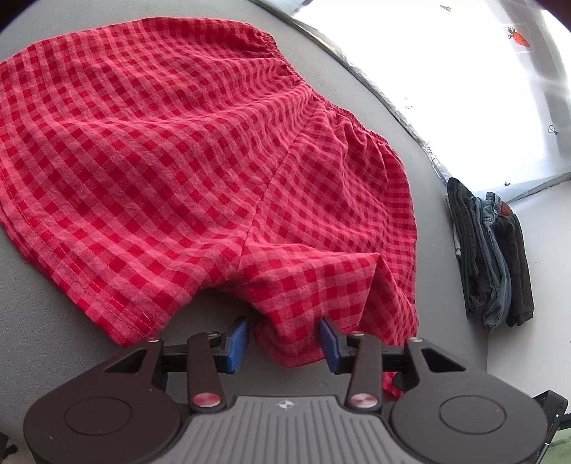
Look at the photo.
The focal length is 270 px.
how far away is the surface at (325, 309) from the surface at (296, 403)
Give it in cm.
10.4cm

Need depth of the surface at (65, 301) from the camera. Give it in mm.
112mm

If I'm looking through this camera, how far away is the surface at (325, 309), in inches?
6.4in

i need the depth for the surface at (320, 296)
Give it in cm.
15.9cm

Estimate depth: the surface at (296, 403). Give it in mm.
60mm

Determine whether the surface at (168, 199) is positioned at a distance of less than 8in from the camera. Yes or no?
Yes

